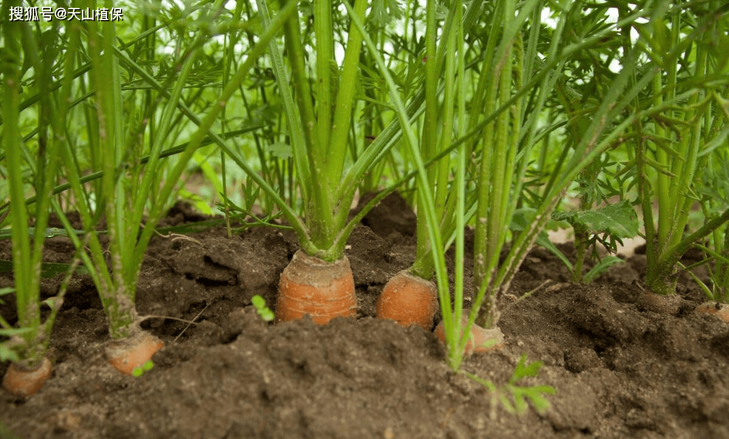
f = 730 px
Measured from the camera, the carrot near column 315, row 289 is 15 in away.
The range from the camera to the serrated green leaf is 16 in.
